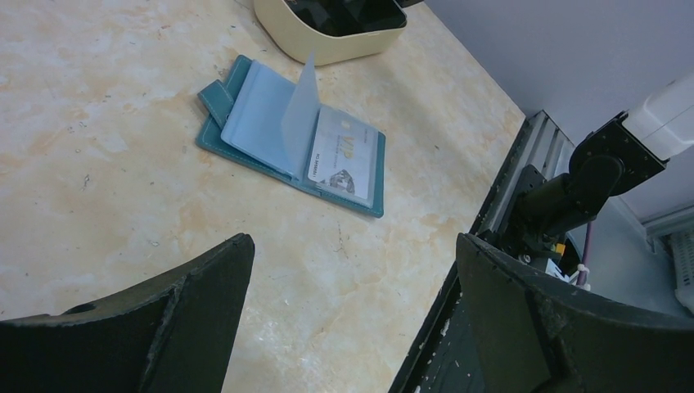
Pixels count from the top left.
Give the 3D distance separating the spot at (349, 373) and the spot at (645, 34).

65.1 cm

Give the depth of the spot at (416, 286) relative to the camera.

30.2 cm

Relative to the camera, is the spot at (20, 46) nearer than the spot at (25, 269)? True or false?

false

